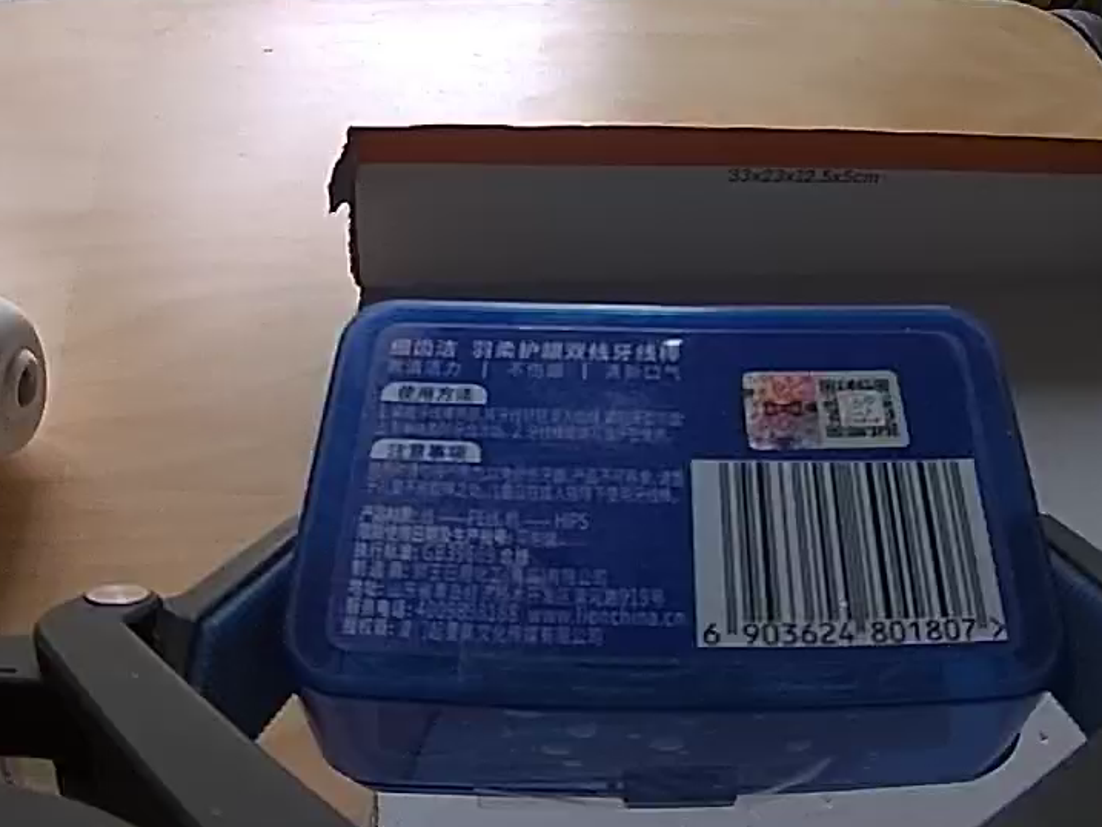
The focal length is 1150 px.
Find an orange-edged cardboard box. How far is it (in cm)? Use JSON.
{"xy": [756, 154], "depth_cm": 26.3}
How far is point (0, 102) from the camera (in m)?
0.302
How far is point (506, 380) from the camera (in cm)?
13.4
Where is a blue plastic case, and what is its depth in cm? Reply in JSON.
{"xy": [663, 528], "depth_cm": 12.1}
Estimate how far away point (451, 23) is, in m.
0.357
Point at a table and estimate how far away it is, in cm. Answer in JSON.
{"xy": [63, 80], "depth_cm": 31.2}
